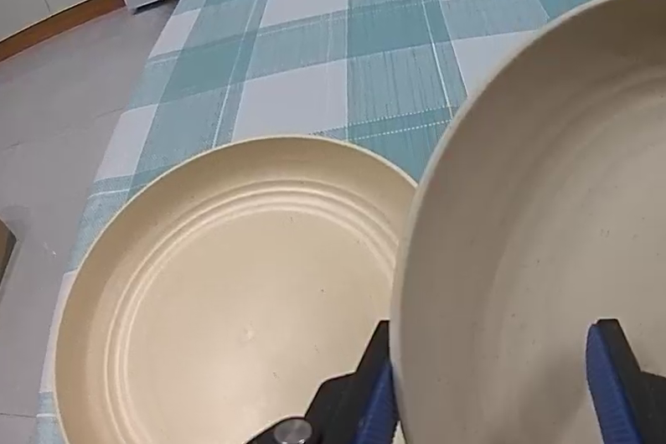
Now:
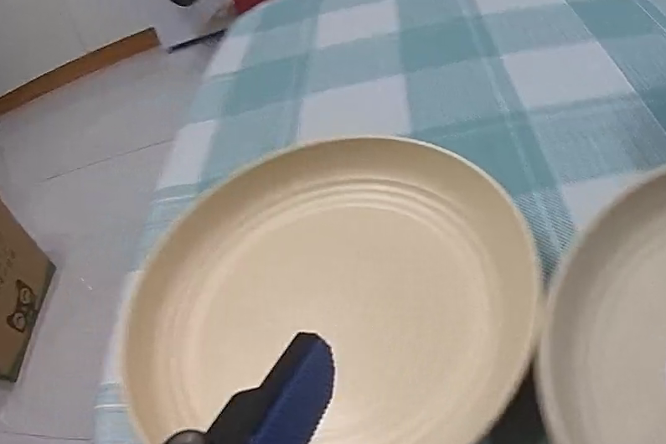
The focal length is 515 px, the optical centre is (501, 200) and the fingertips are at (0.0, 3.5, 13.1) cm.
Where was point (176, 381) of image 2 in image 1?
[107, 392]
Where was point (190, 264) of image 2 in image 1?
[122, 265]
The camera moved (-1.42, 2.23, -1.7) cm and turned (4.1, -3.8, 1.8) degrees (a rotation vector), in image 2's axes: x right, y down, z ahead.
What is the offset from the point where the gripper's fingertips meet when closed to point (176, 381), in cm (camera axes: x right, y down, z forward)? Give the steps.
Match in image 1: (107, 392)
Lens distortion: too large to triangulate
Depth ≈ 19.3 cm
Right of the camera ≈ -15.0 cm
Down from the camera ≈ 8.4 cm
Offset = (right, down, depth) − fingertips = (-15.0, 8.4, 19.3) − (0.0, 3.5, 13.1) = (-15.0, 4.9, 6.2) cm
Between the fingers? no
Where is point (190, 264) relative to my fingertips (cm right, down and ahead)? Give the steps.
Match in image 1: (122, 265)
Lens distortion: too large to triangulate
Depth ≈ 23.3 cm
Right of the camera ≈ -16.3 cm
Down from the camera ≈ 3.4 cm
Offset = (right, down, depth) − fingertips = (-16.3, 3.4, 23.3) − (0.0, 3.5, 13.1) = (-16.3, -0.1, 10.2) cm
Between the fingers? no
